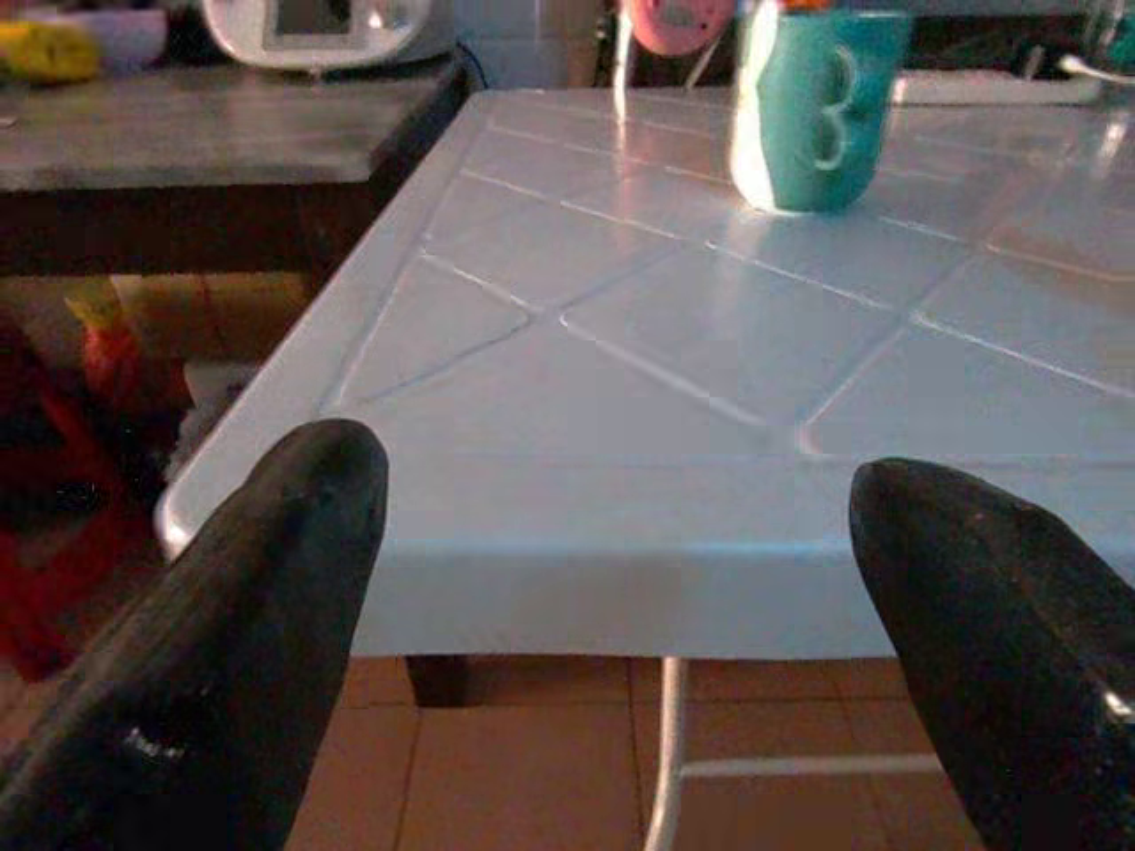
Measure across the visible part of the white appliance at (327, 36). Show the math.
Actual size ~ 27.7 cm
Endpoints: (213, 36), (453, 36)
Size in pixels = 453 - 213 = 240 px
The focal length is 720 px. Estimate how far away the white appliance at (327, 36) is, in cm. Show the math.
Distance = focal length * actual size / size in pixels = 720 * 27.7 / 240 = 83.1 cm
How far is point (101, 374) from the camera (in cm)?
112.2
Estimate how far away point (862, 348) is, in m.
0.242
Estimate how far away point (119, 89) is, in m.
0.797
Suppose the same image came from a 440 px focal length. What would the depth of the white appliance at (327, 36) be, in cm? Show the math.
Distance = focal length * actual size / size in pixels = 440 * 27.7 / 240 = 50.8 cm
